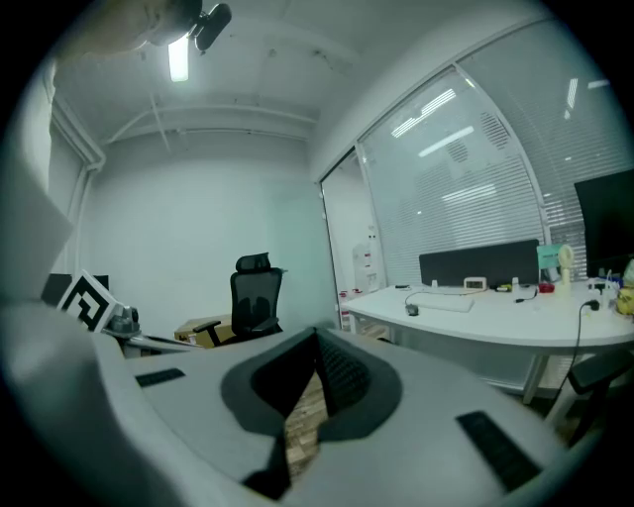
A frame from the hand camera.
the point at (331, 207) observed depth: 2.67 m
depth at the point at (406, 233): 1.15 m
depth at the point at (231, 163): 1.80 m
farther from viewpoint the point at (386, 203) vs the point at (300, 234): the point at (300, 234)
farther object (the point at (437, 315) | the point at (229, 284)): the point at (229, 284)
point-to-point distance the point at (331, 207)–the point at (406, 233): 1.75 m
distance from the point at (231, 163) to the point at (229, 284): 1.72 m
